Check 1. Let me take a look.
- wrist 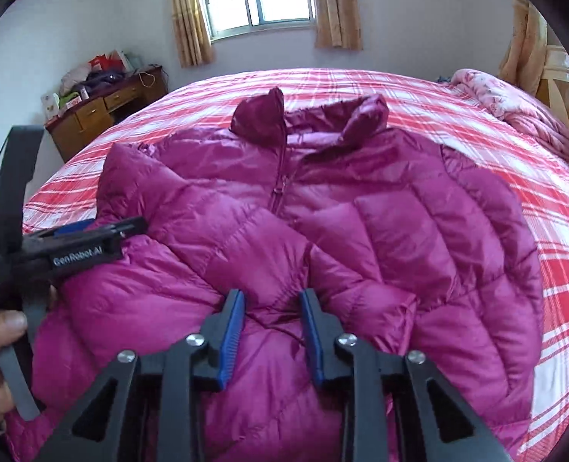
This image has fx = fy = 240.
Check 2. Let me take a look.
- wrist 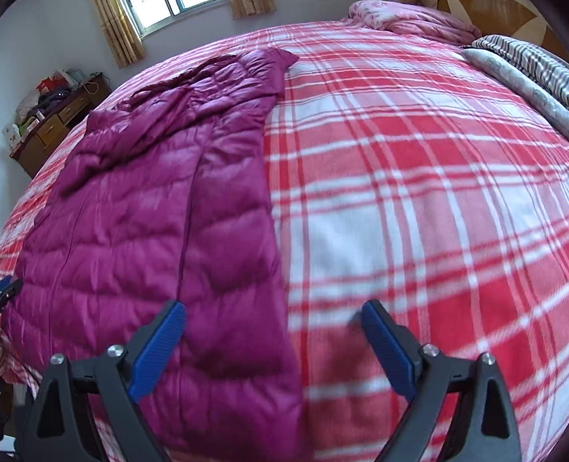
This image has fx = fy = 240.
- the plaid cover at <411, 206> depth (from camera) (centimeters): 11.9
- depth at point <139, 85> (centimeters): 62.1
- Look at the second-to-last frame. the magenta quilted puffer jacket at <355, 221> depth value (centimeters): 13.5
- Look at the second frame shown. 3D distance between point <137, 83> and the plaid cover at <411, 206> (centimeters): 110.4
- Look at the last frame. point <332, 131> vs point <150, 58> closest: point <332, 131>
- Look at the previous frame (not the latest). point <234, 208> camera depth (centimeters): 15.1
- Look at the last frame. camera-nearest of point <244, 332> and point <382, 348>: point <382, 348>
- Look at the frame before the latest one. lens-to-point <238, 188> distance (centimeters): 19.2
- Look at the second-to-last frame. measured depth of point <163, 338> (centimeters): 8.6
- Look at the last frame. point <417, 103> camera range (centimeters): 19.2
